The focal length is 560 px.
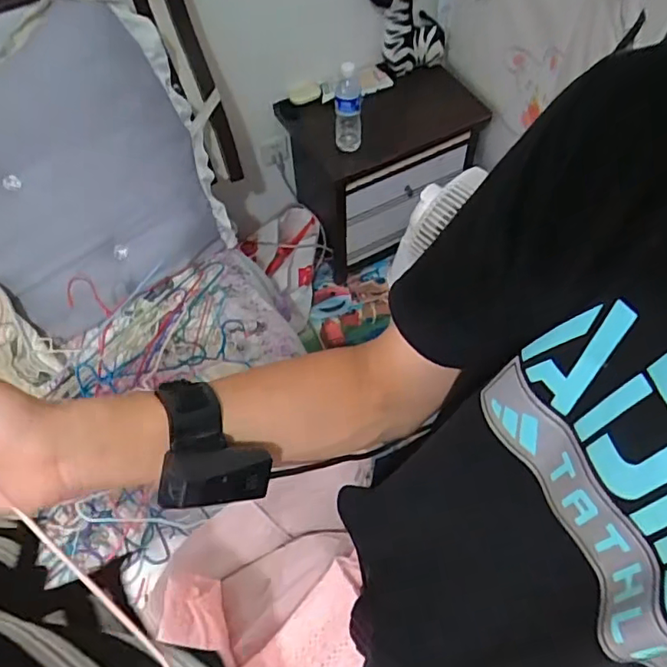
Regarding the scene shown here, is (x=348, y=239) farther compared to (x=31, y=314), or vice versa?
(x=348, y=239)

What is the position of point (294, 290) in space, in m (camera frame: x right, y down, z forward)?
(-0.113, -0.122, 1.612)

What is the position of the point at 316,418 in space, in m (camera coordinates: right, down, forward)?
(-0.012, 0.061, 0.406)

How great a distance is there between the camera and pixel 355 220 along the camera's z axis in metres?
1.50

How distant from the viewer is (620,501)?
0.25 meters

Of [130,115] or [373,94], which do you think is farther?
[373,94]

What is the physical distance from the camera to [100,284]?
114.4cm

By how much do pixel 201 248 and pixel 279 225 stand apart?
0.43 meters

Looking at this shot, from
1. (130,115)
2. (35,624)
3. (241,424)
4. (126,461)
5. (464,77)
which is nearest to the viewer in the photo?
(126,461)

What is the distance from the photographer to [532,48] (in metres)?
1.31

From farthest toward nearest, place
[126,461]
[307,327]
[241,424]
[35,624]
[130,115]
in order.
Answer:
[307,327] → [130,115] → [35,624] → [241,424] → [126,461]

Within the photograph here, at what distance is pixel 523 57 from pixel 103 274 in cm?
106.7

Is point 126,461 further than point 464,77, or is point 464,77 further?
point 464,77

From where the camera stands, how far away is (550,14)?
1282 mm

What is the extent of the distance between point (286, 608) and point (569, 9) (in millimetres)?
1331

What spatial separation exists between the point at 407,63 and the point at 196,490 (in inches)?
56.52

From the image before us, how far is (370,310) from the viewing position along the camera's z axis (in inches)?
65.11

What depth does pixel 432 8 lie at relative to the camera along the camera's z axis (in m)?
1.42

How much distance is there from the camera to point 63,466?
324 millimetres

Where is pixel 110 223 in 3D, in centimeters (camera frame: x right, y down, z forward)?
(-47.0, -23.2, 118.7)

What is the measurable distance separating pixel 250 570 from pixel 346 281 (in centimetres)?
104.1

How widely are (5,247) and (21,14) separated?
43.4 cm

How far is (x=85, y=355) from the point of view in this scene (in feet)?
3.59
